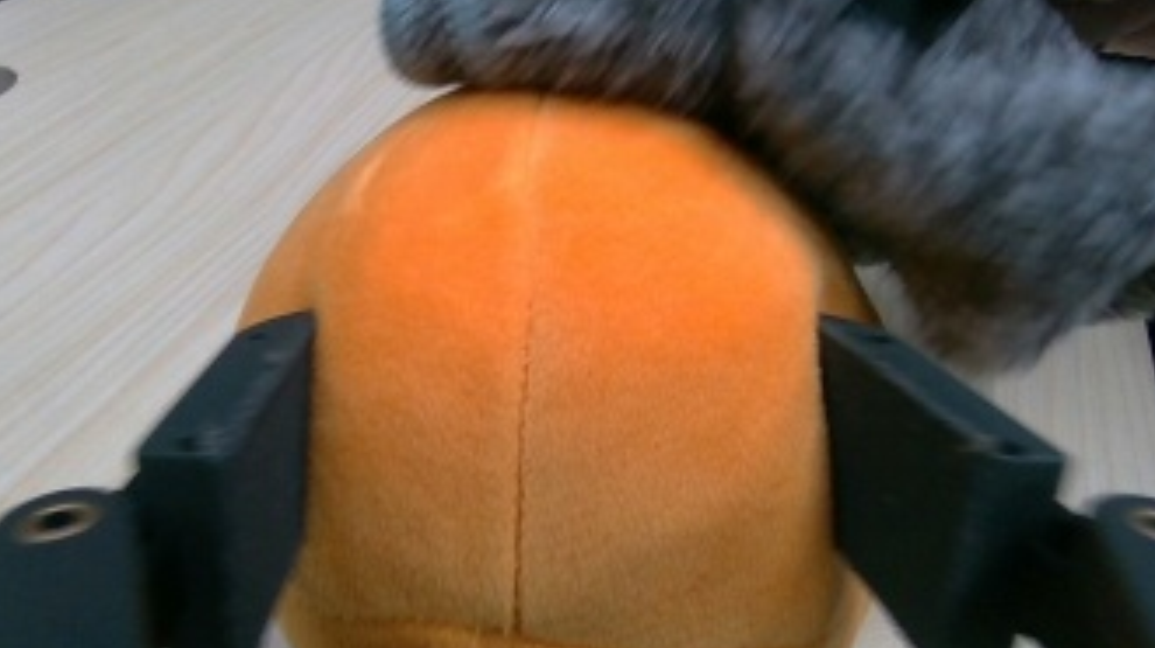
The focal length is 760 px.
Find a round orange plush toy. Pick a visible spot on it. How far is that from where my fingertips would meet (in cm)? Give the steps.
Where the fingertips would meet: pixel (554, 362), depth ≈ 11.4 cm
Round orange plush toy: pixel (565, 274), depth ≈ 8.2 cm
Ahead = object depth − fingertip depth = 8.2 − 11.4 = -3.2 cm
Right of the fingertips ≈ -0.1 cm
Down from the fingertips ≈ -1.1 cm
Straight-line distance = √(ahead² + right² + down²) = √((-3.2)² + (-0.1)² + (-1.1)²) = 3.4 cm
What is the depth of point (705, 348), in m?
0.081
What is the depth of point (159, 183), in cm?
31.9
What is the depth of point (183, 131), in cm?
35.1
